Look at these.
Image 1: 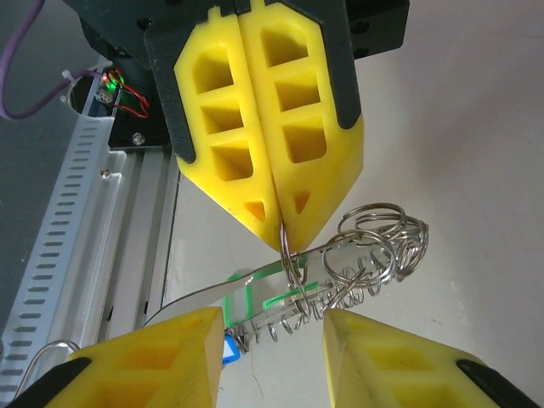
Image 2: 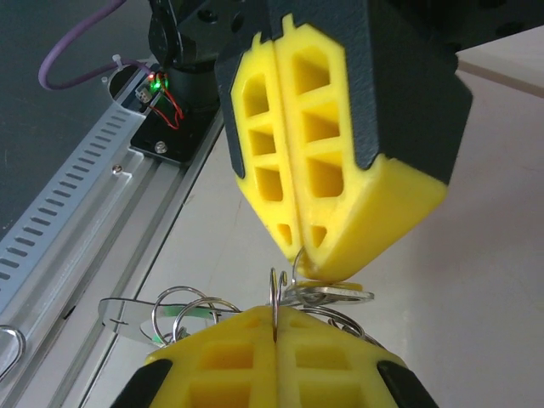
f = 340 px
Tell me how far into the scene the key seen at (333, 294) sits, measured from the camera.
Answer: 95 mm.
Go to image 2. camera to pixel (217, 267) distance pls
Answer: 313 mm.
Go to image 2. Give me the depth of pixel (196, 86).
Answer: 357 mm.
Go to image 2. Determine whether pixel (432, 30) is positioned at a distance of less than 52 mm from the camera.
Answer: No.
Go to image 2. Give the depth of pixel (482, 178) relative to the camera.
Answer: 432 mm.
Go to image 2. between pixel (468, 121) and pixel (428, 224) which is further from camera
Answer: Pixel (468, 121).
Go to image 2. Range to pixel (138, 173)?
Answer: 350 mm.
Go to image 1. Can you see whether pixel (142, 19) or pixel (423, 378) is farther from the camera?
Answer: Pixel (142, 19).
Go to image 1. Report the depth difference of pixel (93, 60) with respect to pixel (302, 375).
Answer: 185 mm.
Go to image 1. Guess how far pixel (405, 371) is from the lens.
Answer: 62 mm.
